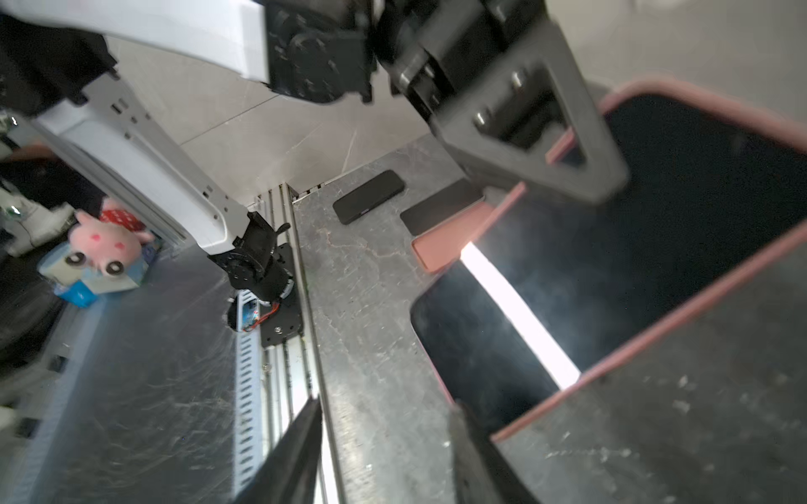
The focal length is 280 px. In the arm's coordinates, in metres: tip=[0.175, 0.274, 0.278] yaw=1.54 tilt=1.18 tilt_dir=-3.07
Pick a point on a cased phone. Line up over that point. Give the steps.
Cased phone: pixel (655, 244)
Going straight down, the gripper lands at: (446, 475)
Gap right in the image ~ 0.104 m
Gap up in the image ~ 0.044 m
Image right, in the arm's axes = (cos(yaw), sin(yaw)) = (cos(1.54), sin(1.54)) = (0.031, 1.000)
Image up, in the arm's axes = (-sin(yaw), cos(yaw)) = (-1.000, 0.031)
Move = gap right * image right + gap up * image up = 0.104 * (0.031, 1.000) + 0.044 * (-1.000, 0.031) = (-0.041, 0.105) m
Target = tip + move = (0.175, 0.274) + (-0.041, 0.105) = (0.134, 0.379) m
Distance to move = sqrt((-0.041)**2 + 0.105**2) = 0.113 m
Lined up before the move (within 0.02 m)? 0.113 >= 0.02, so no
